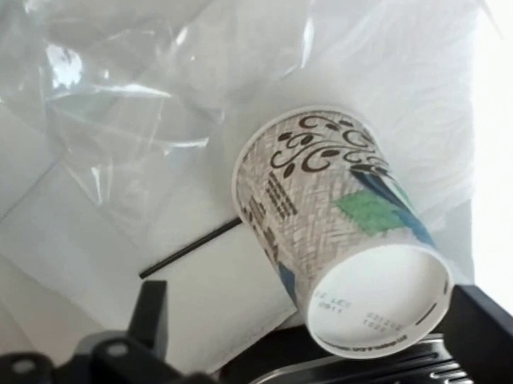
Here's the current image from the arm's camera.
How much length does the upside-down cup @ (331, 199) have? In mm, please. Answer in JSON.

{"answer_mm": 137}

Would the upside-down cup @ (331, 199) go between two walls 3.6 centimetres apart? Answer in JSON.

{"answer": false}

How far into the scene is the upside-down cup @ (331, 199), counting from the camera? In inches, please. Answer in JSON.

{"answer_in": 8.9}

